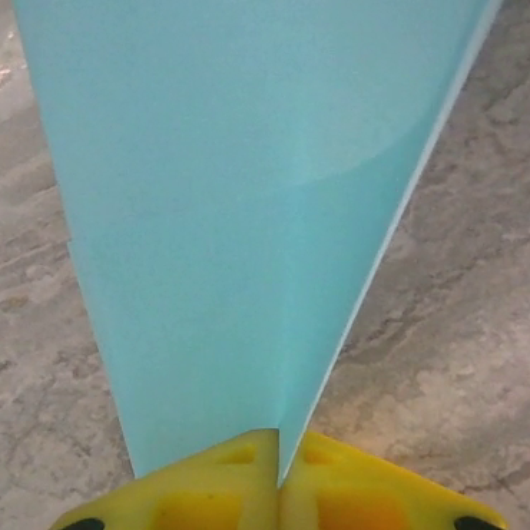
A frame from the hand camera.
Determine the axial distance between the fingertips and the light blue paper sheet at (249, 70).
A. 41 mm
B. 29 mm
B
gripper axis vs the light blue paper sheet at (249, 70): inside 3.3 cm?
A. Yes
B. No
B
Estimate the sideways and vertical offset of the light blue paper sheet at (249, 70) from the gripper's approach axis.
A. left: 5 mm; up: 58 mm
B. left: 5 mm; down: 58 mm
A
